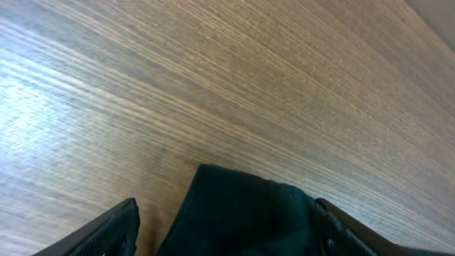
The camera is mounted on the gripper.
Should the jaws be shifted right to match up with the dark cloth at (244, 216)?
Yes
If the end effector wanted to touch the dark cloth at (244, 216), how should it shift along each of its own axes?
1.1 cm right, 4.4 cm down, 3.8 cm forward
